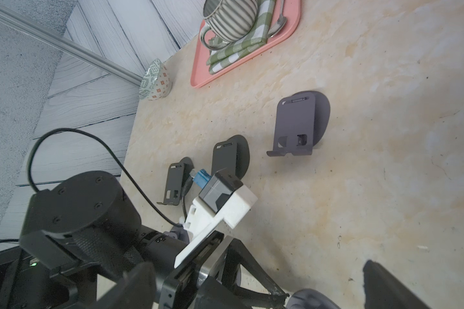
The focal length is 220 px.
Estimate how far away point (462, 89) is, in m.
0.197
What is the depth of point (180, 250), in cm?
21.5
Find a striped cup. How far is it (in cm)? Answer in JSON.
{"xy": [230, 5], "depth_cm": 37.4}
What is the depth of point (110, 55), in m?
0.746
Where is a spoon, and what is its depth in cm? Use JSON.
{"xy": [281, 20], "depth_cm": 37.0}
